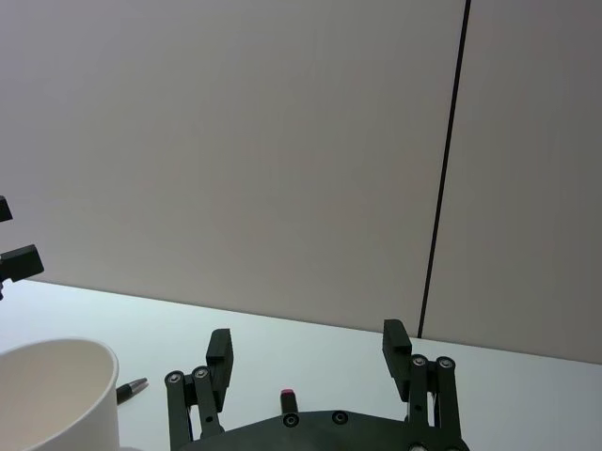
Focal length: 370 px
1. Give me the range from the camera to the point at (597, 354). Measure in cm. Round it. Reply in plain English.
38 cm or so.
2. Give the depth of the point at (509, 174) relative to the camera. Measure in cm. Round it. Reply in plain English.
Depth: 34 cm.
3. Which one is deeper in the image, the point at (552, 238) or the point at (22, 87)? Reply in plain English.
The more distant is the point at (22, 87).
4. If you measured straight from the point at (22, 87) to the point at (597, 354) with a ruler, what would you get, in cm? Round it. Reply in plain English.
Estimated: 72 cm.
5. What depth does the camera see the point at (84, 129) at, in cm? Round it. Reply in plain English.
45 cm or so.
